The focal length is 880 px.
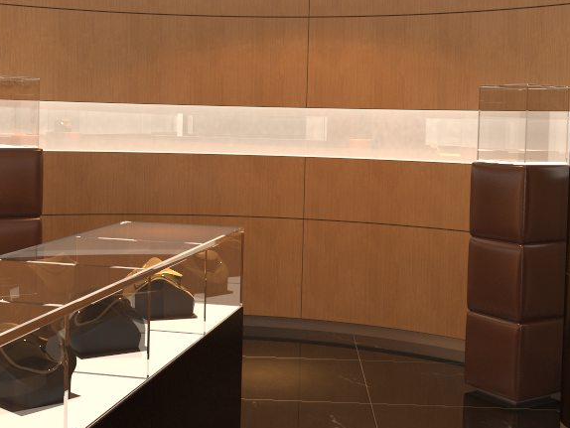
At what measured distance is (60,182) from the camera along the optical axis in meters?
7.11

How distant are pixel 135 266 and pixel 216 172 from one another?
441cm

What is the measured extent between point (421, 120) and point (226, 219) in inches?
71.5

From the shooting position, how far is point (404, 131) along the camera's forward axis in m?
6.96

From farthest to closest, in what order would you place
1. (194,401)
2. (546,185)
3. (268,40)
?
(268,40) → (546,185) → (194,401)

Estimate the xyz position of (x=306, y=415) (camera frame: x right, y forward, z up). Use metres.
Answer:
(0.12, 5.29, -1.19)

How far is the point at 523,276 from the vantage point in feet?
18.0

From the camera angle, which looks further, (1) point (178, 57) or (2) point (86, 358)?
(1) point (178, 57)

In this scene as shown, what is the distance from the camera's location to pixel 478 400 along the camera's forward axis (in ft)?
18.6

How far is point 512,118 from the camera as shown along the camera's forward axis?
5.50 metres

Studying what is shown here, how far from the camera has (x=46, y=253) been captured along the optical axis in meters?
3.21

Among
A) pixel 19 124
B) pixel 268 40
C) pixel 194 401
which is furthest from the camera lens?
pixel 268 40

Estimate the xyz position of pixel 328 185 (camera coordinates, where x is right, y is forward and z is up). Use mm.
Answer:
(354, 7233, 238)

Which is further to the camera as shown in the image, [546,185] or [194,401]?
[546,185]

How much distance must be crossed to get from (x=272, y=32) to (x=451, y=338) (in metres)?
2.84

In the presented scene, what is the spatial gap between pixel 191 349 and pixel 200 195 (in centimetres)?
403

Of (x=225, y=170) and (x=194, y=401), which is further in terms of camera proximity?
(x=225, y=170)

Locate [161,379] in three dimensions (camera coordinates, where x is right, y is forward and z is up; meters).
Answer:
(-0.43, 3.09, -0.57)

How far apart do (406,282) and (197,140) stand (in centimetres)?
207

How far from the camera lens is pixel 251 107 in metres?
7.30

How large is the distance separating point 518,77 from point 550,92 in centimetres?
90

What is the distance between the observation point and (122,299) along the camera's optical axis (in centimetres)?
271

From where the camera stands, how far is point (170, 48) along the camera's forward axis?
7.23 metres
